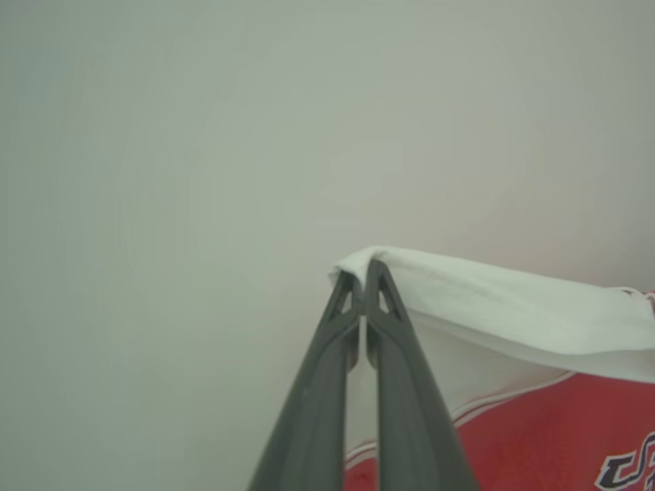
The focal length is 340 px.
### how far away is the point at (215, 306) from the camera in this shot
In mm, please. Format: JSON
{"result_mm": 250}

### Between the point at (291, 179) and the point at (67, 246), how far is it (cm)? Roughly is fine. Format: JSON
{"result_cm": 15}

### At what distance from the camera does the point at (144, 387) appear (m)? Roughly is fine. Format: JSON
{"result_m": 0.26}

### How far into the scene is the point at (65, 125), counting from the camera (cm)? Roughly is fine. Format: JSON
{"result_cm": 21}

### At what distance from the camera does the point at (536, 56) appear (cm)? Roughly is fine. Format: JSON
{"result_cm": 23}

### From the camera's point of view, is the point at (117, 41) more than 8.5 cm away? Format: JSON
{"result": true}

